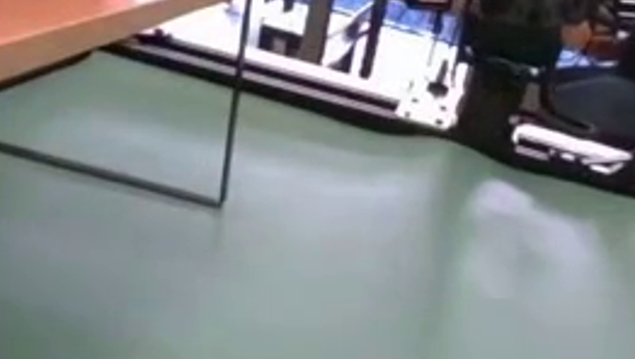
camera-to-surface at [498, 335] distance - 17.9 inches
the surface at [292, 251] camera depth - 20.0 inches
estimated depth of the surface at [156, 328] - 16.0 inches
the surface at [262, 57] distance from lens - 35.4 inches
